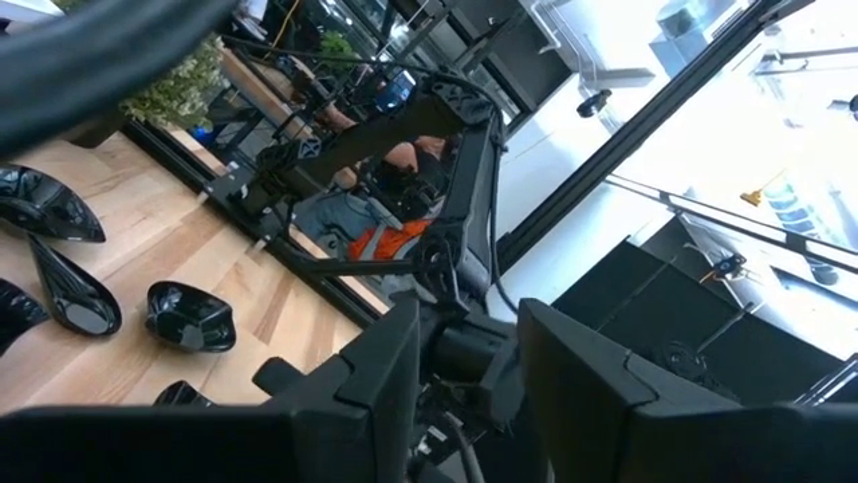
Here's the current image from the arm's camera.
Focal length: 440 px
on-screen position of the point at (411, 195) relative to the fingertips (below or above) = above
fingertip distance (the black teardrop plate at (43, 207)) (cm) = 42
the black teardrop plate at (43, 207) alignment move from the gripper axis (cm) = left by 34; down by 4
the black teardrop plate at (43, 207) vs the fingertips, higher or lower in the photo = higher
